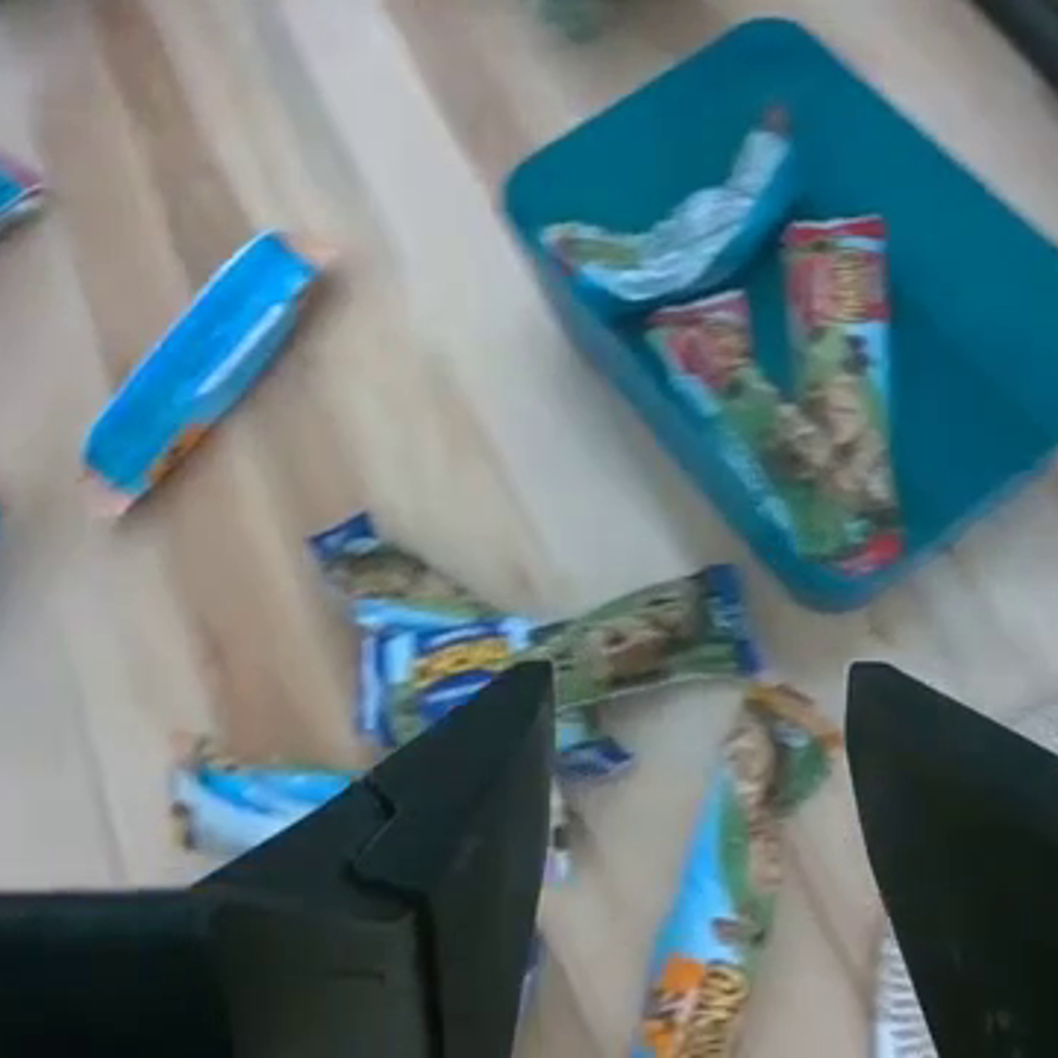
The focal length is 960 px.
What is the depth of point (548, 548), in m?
0.345
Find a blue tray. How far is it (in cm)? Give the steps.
Pixel: (1015, 339)
Endpoints: (646, 87), (1001, 498)
Size in pixels = √((1001 − 646)² + (498 − 87)²) = 543 px
Physical size ≈ 19.0 cm
Depth = focal length × physical size ÷ size in pixels = 960 × 19.0 ÷ 543 = 33.6 cm
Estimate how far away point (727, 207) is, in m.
0.350
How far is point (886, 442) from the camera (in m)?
0.323
